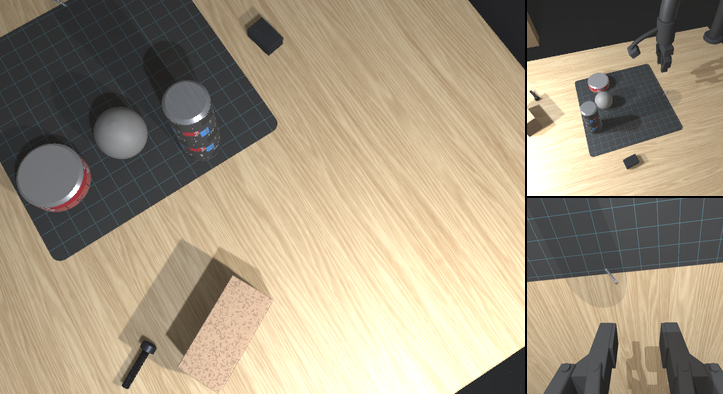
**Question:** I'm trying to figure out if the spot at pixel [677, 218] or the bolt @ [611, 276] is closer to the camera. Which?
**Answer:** spot at pixel [677, 218]

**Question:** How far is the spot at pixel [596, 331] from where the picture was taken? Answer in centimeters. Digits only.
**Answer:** 30.4

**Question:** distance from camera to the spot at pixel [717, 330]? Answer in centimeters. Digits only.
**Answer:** 28.3

